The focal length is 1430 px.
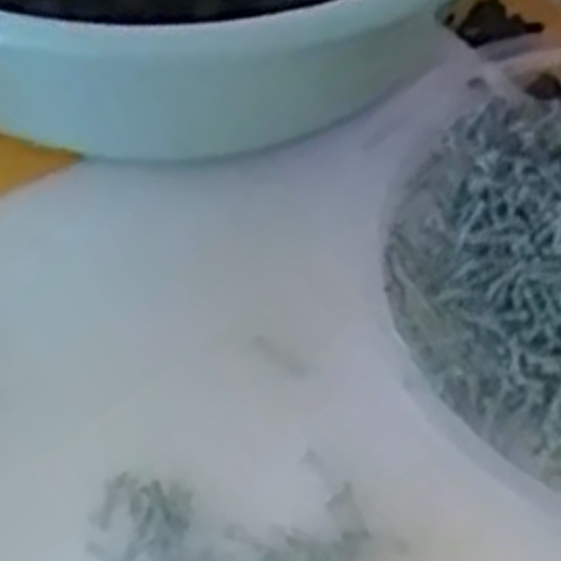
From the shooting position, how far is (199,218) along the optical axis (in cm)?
52.5

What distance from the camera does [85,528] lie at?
1.456ft

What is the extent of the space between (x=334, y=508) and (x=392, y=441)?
30mm

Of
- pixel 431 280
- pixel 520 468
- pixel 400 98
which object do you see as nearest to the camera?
pixel 520 468

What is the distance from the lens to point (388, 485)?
0.461 meters

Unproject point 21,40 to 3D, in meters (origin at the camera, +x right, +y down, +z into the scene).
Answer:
(-0.086, -0.080, 0.468)

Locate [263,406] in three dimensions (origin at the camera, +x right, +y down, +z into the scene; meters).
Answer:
(-0.006, 0.042, 0.480)

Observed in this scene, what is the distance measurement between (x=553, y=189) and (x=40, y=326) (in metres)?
0.185

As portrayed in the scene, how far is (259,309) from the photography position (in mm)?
504

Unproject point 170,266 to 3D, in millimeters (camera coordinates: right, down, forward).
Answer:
(-39, -5, 511)

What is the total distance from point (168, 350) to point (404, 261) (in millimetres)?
92

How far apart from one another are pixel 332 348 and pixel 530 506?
0.085 metres

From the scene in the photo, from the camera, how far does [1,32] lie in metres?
0.468

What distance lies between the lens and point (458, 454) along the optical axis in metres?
0.465

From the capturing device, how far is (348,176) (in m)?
0.546

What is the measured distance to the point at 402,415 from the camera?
1.556ft

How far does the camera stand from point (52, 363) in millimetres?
480

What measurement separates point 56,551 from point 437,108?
24.2cm

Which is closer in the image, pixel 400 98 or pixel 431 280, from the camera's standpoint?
pixel 431 280

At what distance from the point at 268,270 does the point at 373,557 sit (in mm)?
116

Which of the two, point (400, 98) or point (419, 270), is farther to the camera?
point (400, 98)

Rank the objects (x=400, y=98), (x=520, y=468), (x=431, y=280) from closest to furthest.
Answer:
(x=520, y=468) → (x=431, y=280) → (x=400, y=98)

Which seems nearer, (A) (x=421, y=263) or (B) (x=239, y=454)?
(B) (x=239, y=454)
